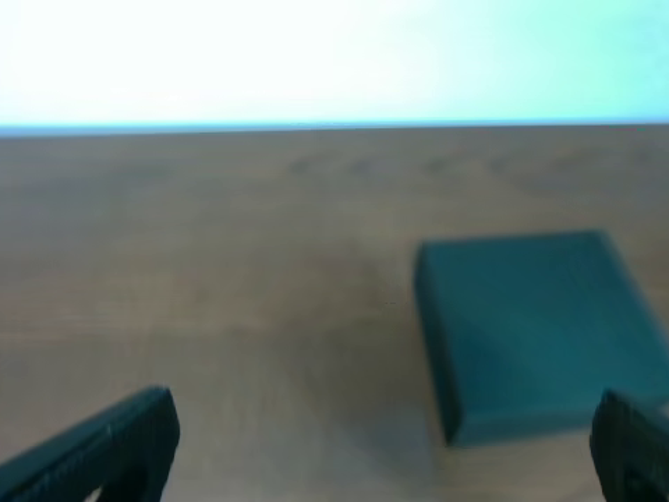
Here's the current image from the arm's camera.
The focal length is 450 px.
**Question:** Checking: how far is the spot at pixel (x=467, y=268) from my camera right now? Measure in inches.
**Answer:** I'd say 16.8 inches.

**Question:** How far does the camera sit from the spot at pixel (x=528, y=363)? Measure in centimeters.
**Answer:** About 36.5 centimeters from the camera.

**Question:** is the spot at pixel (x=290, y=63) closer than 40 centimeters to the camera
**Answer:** no

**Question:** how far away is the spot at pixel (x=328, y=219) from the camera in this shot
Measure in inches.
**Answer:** The spot at pixel (x=328, y=219) sits about 22.8 inches away.

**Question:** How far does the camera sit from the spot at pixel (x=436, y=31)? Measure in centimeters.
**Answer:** The depth is 63.0 centimeters.

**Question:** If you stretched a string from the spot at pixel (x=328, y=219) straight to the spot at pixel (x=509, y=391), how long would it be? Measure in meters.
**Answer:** 0.312 meters

